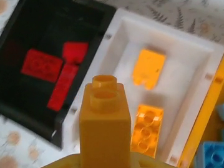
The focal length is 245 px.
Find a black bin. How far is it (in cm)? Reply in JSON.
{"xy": [40, 25], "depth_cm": 34.9}
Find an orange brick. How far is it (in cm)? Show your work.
Pixel: (105, 153)
Opposite edges: (80, 148), (130, 148)
Size in the image = 130 - 80 = 50 px
True size ≈ 1.5 cm
Depth = focal length * true size / size in the image = 245 * 1.5 / 50 = 7.3 cm
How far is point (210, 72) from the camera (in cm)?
24.1
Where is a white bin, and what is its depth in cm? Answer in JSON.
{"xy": [177, 88], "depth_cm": 31.6}
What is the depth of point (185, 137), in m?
0.233
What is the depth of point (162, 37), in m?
0.270
